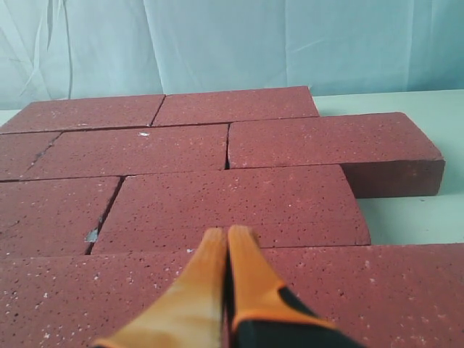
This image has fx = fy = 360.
### Relative to the TCP, is the propped dark-red paver at [48, 217] off to the right? Answer yes or no.
no

### Give the lateral move that would center the gripper on the brick at [387, 159]. Report lengths in centimeters. Roughly is fine.
18 cm right

### How far should I advance the hand so its fingertips are level with the propped dark-red paver at [48, 217] (centimeters)? Roughly is fine.
21 cm

### Where along the depth axis is the brick at [387, 159], counting from the camera (centimeters)? Roughly is fine.
39 cm

